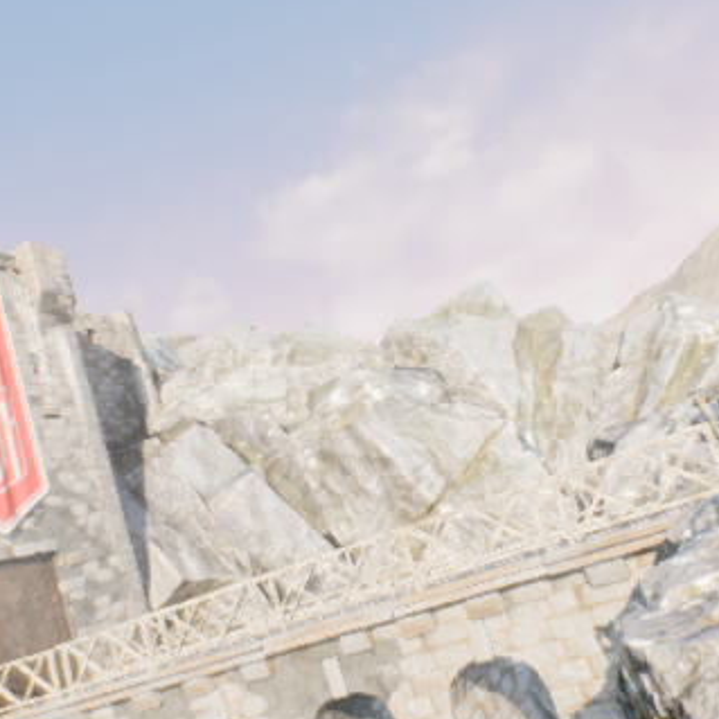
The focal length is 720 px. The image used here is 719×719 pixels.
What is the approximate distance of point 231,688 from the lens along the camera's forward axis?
14.8 m

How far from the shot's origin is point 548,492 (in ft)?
99.0

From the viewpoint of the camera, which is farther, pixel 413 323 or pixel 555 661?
pixel 413 323

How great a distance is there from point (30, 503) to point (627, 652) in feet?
69.4

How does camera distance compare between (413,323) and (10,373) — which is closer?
(10,373)

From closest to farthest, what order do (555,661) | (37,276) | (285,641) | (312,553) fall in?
(555,661)
(285,641)
(37,276)
(312,553)

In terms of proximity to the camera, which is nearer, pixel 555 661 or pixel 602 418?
pixel 555 661

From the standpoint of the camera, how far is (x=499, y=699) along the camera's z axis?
14.8 metres

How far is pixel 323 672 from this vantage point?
13.9 metres

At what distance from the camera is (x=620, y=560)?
1144 centimetres

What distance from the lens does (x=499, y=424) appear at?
3223 centimetres

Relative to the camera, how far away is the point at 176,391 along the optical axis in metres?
33.3

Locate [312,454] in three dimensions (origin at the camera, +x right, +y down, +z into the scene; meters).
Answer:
(-2.12, 4.45, 33.07)

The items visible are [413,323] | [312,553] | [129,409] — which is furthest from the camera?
[413,323]

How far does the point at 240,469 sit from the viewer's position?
30643 millimetres

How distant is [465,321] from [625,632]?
33.3 meters

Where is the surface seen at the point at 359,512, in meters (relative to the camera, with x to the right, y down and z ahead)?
(0.05, 6.72, 30.96)

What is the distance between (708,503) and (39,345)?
22061mm

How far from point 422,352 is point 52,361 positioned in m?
18.4

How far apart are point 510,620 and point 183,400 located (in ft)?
76.6

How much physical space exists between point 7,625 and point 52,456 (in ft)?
18.0

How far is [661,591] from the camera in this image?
5.50 metres

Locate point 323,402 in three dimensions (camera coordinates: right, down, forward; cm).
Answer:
(-166, 215, 3437)
